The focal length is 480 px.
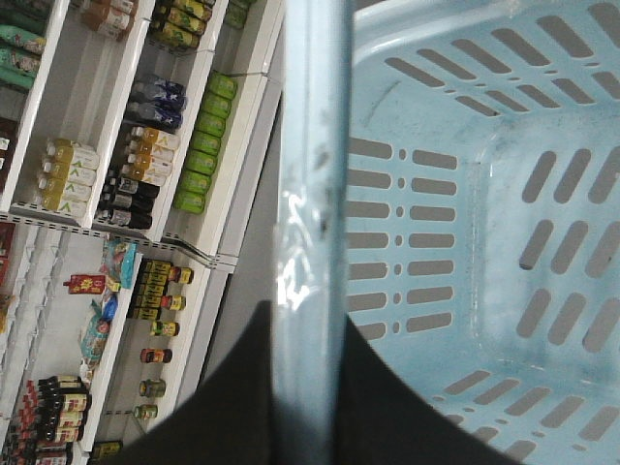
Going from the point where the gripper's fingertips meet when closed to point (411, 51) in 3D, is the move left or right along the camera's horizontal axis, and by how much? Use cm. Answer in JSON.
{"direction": "right", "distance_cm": 4.9}

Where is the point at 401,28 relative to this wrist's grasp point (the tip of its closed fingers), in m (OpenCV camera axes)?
(0.042, -0.107, 0.081)

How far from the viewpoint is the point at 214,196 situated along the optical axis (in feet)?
7.57

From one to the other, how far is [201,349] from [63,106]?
1.25 meters

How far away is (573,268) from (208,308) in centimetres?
209.8

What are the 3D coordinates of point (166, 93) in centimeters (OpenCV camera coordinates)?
(-58.3, -51.5, 209.5)

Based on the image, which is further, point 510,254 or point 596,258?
point 510,254

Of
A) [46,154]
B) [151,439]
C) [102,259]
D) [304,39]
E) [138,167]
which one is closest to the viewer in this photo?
[151,439]

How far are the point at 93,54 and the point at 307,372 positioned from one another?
7.754ft

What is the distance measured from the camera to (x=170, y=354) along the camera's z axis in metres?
2.29

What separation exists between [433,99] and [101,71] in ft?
7.20

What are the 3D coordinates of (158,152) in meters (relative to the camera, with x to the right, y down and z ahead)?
(-0.607, -0.253, 2.058)

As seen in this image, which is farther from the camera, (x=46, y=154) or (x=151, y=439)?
(x=46, y=154)

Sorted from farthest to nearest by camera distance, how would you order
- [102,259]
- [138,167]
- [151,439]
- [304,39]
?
[102,259] > [138,167] > [304,39] > [151,439]

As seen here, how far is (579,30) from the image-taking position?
0.20 metres

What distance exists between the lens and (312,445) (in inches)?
3.12

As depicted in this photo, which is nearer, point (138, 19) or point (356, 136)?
point (356, 136)

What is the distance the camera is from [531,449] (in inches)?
8.62

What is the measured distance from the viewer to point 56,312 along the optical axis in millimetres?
2238

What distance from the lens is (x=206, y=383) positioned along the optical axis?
84 mm

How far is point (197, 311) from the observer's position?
7.266ft

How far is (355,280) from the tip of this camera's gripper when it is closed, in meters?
0.17

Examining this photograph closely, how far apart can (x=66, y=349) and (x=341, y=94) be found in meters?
2.56

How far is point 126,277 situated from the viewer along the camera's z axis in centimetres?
205.5

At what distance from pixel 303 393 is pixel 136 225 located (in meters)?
2.20

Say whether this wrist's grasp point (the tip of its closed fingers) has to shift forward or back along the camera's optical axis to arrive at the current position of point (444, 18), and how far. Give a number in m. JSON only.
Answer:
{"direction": "forward", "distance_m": 0.074}

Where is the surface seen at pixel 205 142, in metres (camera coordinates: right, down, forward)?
(-0.451, -0.330, 2.298)
